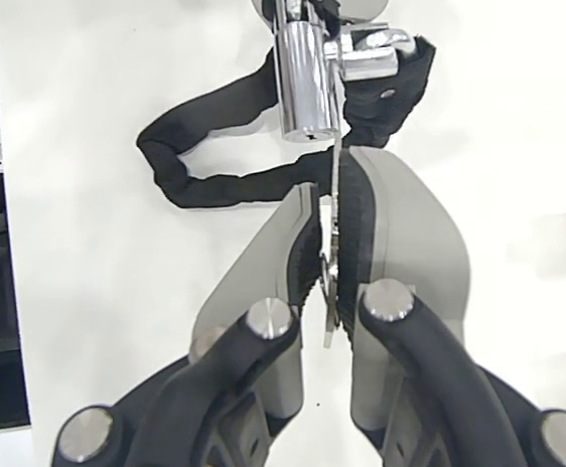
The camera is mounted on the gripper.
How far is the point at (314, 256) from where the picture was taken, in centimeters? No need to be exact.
11 centimeters
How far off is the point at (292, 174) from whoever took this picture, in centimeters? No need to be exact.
33 centimeters
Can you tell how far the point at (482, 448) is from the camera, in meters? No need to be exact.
0.06 meters
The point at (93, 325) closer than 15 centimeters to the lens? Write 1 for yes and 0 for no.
0
